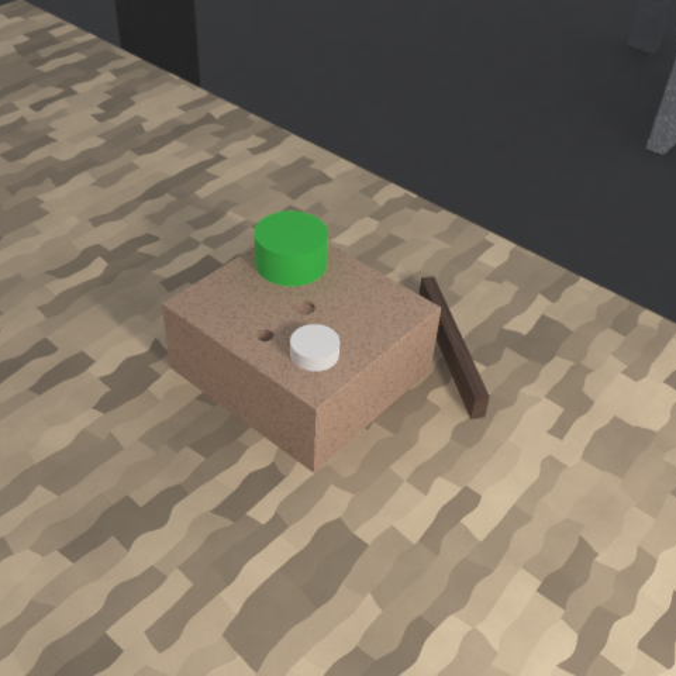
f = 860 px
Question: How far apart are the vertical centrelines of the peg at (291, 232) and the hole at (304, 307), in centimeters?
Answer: 4.0 cm

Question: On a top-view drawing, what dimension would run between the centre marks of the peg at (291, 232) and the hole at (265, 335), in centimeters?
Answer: 6.4 cm

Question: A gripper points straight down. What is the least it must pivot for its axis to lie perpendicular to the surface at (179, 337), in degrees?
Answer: 90°

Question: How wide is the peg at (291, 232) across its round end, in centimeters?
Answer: 4.3 cm

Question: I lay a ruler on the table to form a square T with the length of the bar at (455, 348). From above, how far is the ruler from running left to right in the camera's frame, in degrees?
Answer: 15°

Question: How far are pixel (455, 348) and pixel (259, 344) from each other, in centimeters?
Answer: 12.4 cm

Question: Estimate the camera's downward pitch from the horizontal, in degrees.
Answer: 44°

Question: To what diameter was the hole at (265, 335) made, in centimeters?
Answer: 0.9 cm

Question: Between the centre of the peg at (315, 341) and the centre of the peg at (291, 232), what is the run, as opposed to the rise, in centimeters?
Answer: 7.7 cm

